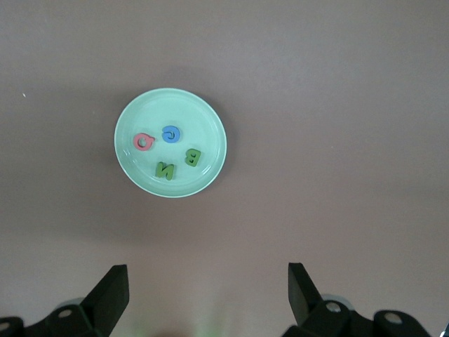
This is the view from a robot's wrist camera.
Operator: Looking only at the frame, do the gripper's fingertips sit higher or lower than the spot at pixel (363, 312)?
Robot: higher
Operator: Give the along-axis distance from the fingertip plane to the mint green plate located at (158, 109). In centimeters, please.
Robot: 33.4cm
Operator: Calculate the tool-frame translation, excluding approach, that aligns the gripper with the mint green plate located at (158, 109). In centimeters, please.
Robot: 10.6cm left, then 12.9cm up
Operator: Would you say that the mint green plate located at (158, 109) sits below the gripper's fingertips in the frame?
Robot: no
